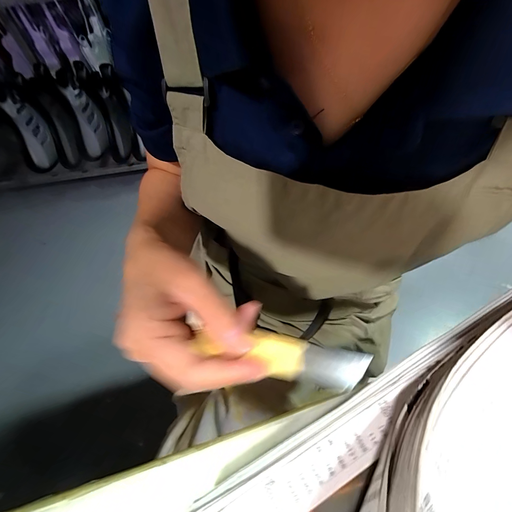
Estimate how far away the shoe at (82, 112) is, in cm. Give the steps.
Opposite edges: (62, 67), (101, 157)
Actual size parallel to the image plane: about 43.2 cm
Size in pixels = sqrt((101 - 62)^2 + (157 - 67)^2) = 98 px
Focal length: about 270 px
Distance = focal length * actual size / size in pixels = 270 * 43.2 / 98 = 119.0 cm
